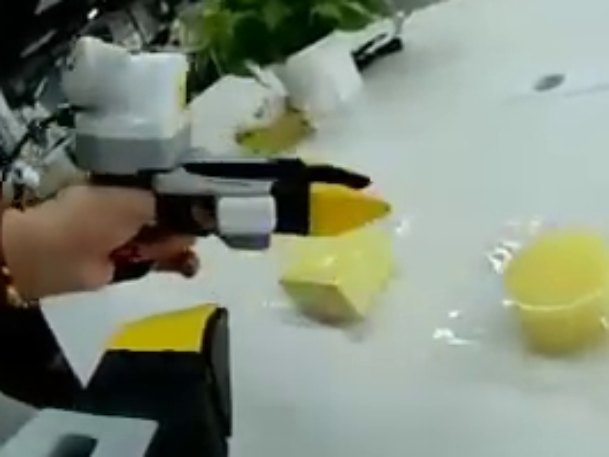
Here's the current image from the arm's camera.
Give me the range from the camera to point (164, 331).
roughly 4.4 inches
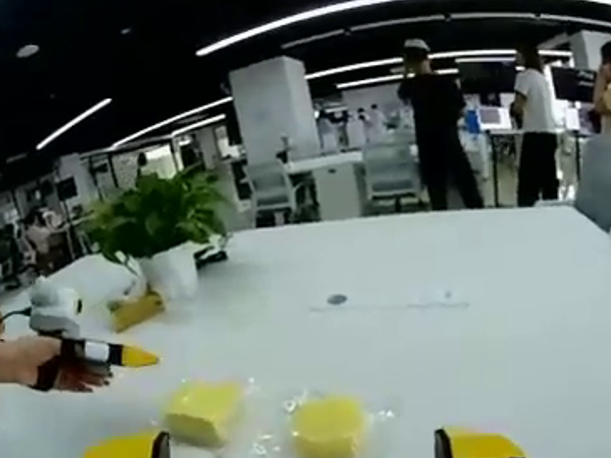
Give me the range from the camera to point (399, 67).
roughly 226.2 inches
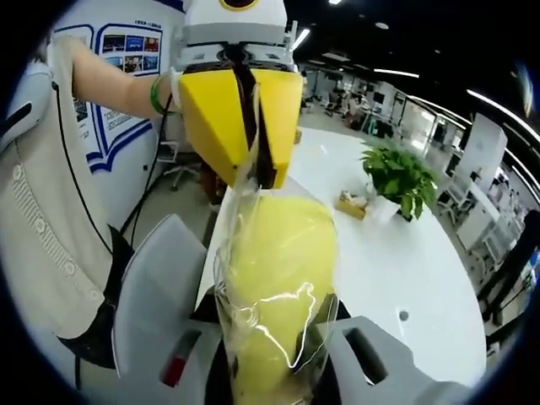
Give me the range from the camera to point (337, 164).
roughly 42.2 inches
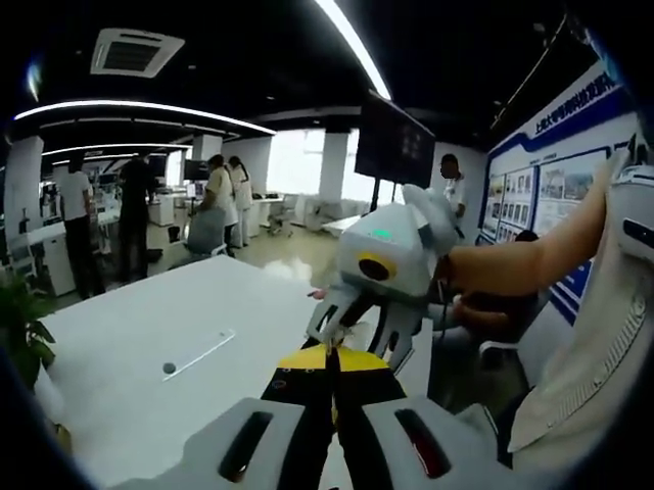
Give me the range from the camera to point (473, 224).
roughly 154.4 inches
